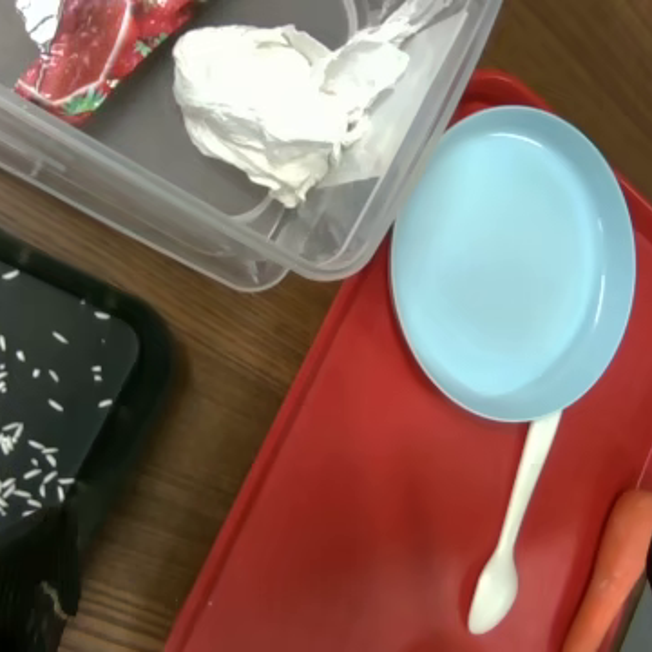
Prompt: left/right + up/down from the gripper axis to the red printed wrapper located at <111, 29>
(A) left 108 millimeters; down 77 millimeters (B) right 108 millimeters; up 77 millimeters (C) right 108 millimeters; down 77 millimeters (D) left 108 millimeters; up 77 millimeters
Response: (D)

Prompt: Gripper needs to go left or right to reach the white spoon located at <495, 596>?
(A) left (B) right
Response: (B)

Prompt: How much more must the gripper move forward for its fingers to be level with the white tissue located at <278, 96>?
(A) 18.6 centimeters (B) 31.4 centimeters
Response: (A)

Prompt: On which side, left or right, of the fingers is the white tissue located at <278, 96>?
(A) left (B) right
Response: (A)

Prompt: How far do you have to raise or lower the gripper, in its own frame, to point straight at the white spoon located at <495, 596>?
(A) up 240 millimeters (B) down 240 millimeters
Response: (B)

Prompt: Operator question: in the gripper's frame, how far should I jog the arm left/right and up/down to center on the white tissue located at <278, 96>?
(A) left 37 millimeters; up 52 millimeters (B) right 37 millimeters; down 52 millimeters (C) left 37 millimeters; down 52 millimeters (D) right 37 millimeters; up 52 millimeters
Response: (A)

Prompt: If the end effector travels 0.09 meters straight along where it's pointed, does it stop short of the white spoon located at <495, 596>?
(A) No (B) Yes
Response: (B)

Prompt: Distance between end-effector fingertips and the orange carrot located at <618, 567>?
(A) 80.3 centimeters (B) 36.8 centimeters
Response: (B)

